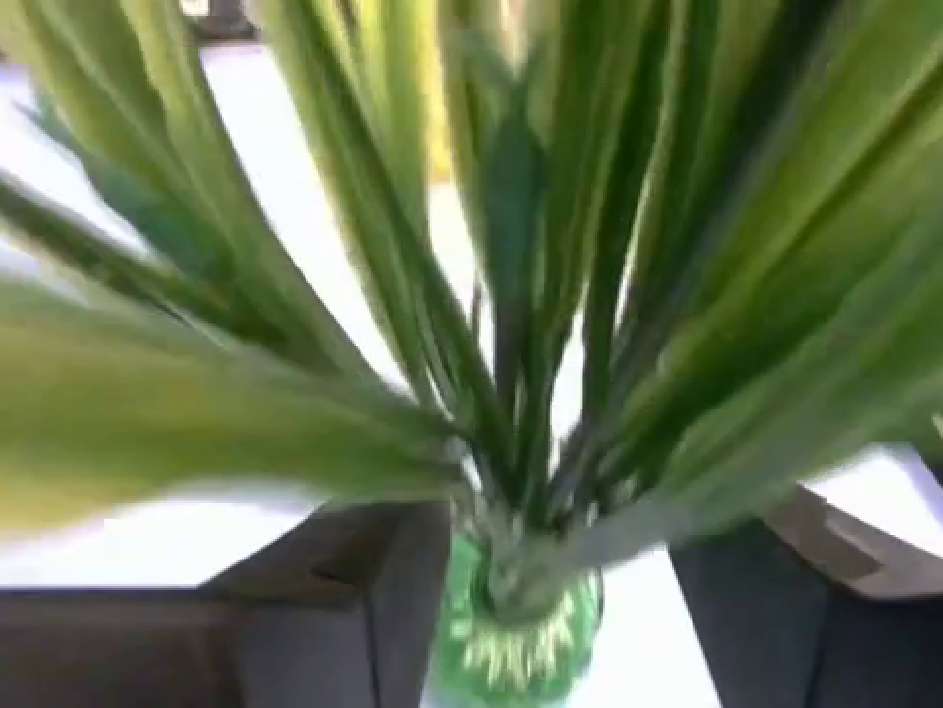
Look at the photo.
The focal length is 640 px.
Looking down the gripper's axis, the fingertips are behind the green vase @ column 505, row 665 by 4.4 centimetres.
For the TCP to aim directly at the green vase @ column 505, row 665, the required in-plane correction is 1.1 centimetres left and 9.5 centimetres down.
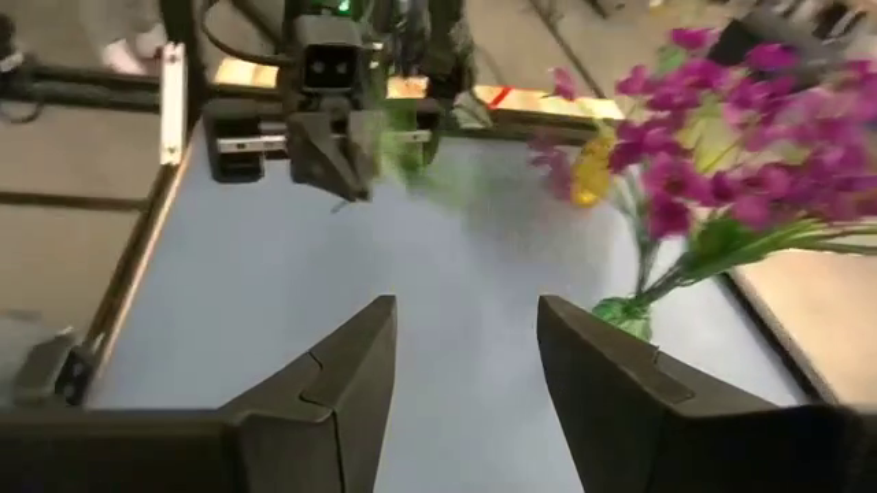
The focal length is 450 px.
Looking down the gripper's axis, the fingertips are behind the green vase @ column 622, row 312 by 30.3 centimetres.
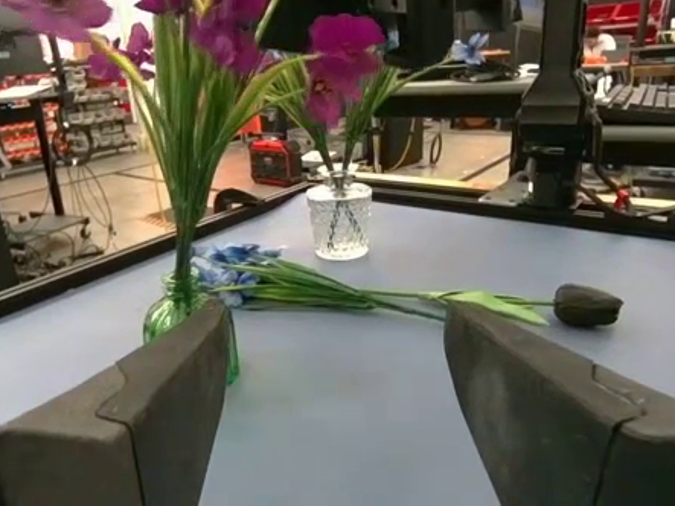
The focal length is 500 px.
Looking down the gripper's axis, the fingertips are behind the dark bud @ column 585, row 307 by 24.0 centimetres.
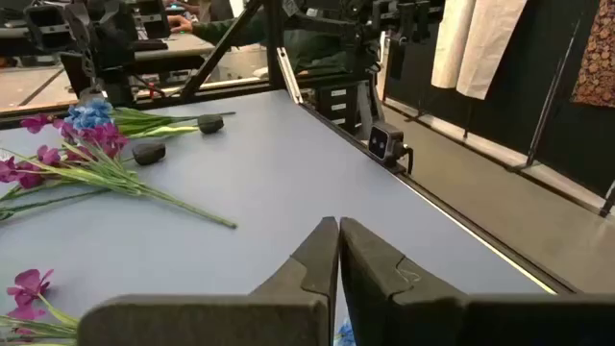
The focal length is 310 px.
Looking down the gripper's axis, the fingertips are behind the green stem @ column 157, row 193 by 26.1 centimetres.
